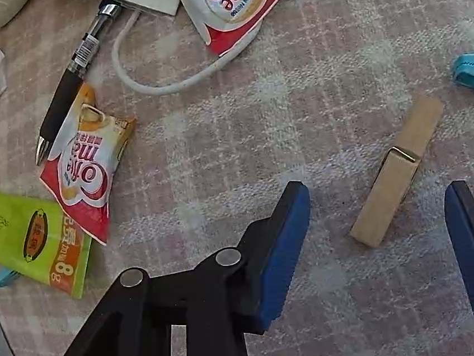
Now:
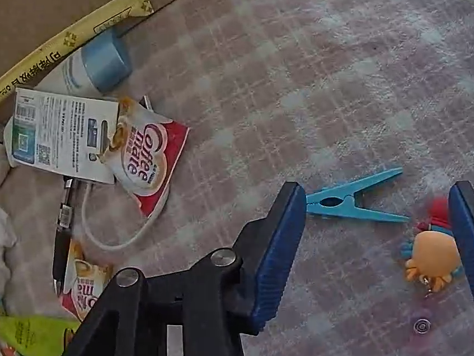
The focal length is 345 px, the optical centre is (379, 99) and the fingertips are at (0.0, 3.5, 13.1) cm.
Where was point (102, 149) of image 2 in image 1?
out of view
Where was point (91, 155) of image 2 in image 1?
out of view
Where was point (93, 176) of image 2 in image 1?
[147, 1]
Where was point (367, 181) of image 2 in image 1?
out of view
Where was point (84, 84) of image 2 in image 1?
out of view
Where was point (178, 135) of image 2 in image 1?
out of view
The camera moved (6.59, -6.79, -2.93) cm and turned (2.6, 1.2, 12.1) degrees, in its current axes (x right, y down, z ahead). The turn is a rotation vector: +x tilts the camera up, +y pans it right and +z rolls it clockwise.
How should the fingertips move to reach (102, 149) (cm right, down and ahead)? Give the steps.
Same point in image 1: out of view, so can't triangulate
Estimated depth ≈ 16.6 cm
Right of the camera ≈ -17.7 cm
Down from the camera ≈ 3.2 cm
Offset = (right, down, depth) - fingertips = (-17.7, 3.2, 16.6) - (0.0, 3.5, 13.1) = (-17.7, -0.3, 3.5) cm
Between the fingers? no
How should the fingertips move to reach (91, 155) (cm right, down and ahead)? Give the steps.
Same point in image 1: out of view, so can't triangulate
Estimated depth ≈ 16.7 cm
Right of the camera ≈ -19.1 cm
Down from the camera ≈ 3.7 cm
Offset = (right, down, depth) - fingertips = (-19.1, 3.7, 16.7) - (0.0, 3.5, 13.1) = (-19.1, 0.2, 3.6) cm
Between the fingers? no
